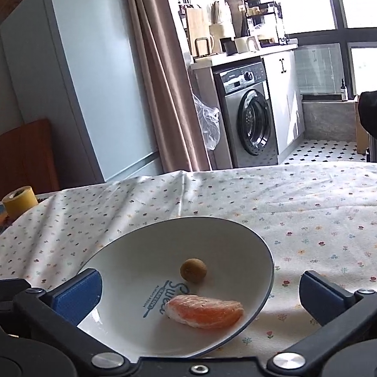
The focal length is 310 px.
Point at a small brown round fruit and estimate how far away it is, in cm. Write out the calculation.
Position in the image: (192, 271)
Opposite edges: (182, 264), (205, 276)
Apparent span = √((205 - 182)² + (276 - 264)²) = 26 px
Actual span ≈ 2.7 cm
Distance = focal length · actual span / apparent span = 310 · 2.7 / 26 = 32.2 cm
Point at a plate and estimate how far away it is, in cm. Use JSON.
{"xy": [255, 247], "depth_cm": 30.2}
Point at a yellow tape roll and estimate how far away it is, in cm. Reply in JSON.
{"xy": [19, 201], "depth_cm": 60.0}
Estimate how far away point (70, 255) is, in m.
0.423
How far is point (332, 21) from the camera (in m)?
2.223
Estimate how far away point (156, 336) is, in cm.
25.8
